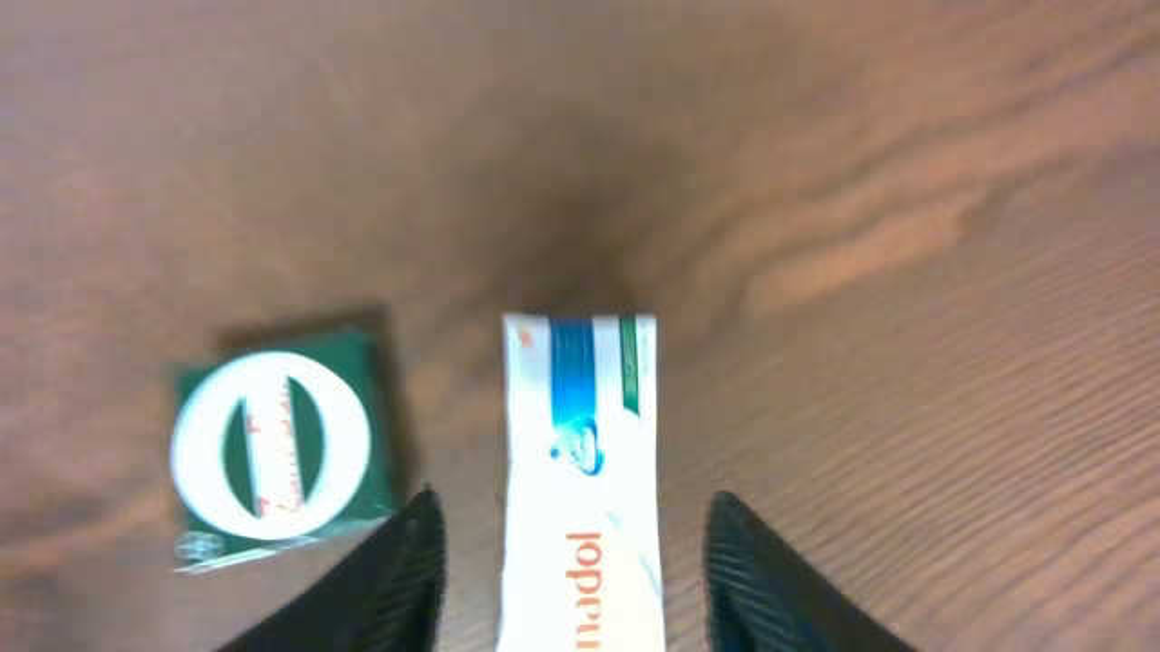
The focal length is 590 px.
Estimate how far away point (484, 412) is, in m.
0.214
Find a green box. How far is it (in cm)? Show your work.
Pixel: (280, 460)
Edge pixels: (173, 473), (383, 425)
Size in the image = sqrt((383 - 173)**2 + (473 - 425)**2) = 215 px
Real size ~ 6.5 cm
Distance = focal length * real size / size in the image = 590 * 6.5 / 215 = 17.8 cm
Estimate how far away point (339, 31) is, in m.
0.252
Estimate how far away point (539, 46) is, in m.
0.255
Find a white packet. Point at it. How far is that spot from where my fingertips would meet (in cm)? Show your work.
Where the fingertips would meet: at (573, 539), depth ~ 9.5 cm
White packet: at (582, 555), depth ~ 17.2 cm
Forward = object depth - fingertip depth = 17.2 - 9.5 = 7.7 cm
Right of the fingertips ~ 0.3 cm
Down from the fingertips ~ 3.3 cm
Total distance = sqrt(forward**2 + right**2 + down**2) = sqrt(7.7**2 + 0.3**2 + 3.3**2) = 8.4 cm
